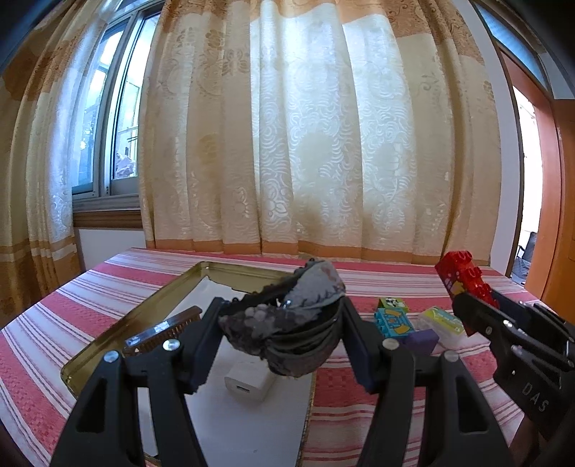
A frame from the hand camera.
(1) 7 centimeters: is the tray at column 108, row 345 farther than that from the camera? (yes/no)
Solution: yes
(2) Where along the depth axis is the spot at pixel column 254, row 229, counting from the camera? In cm, please. Leave out the unit.
Solution: 52.1
(3) Say the depth of the spot at pixel column 358, row 359. In cm, please. Leave out the unit.
Solution: 7.7
(4) closer one? the spot at pixel column 240, row 391 / the spot at pixel column 448, row 248
Solution: spot at pixel column 240, row 391
(5) how far is it the tray at column 108, row 345 to the spot at pixel column 254, row 229
In cm, please. Leave out the unit.
Solution: 40.9
(6) Is it the spot at pixel column 362, row 323 or the spot at pixel column 150, row 222 that's closer to the camera?
Solution: spot at pixel column 362, row 323
(7) What's the camera's distance to the spot at pixel column 319, row 83? In cm, please. Leave out the unit.
Solution: 40.7
